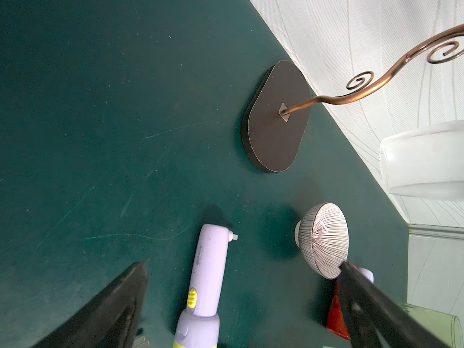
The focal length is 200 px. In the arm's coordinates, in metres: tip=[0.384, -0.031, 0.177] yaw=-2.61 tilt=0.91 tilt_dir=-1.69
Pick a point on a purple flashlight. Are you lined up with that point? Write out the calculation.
Purple flashlight: at (208, 277)
Going straight down, the gripper lands at: (150, 236)
Offset right in the image ≈ 0.055 m
Offset up in the image ≈ -0.042 m
Image right, in the arm's axes = (cos(yaw), sin(yaw)) = (cos(-2.61), sin(-2.61)) = (-0.862, -0.507)
Image up, in the arm's axes = (-sin(yaw), cos(yaw)) = (0.507, -0.862)
Move = offset right × image right + offset up × image up = 0.055 × (-0.862, -0.507) + (-0.042) × (0.507, -0.862) = (-0.069, 0.008) m
New position = tip + move = (0.384, -0.031) + (-0.069, 0.008) = (0.315, -0.023) m
Length of the move = √((-0.069)² + 0.008²) = 0.069 m
Lined up (within 0.02 m)? 0.069 ≥ 0.02, so no
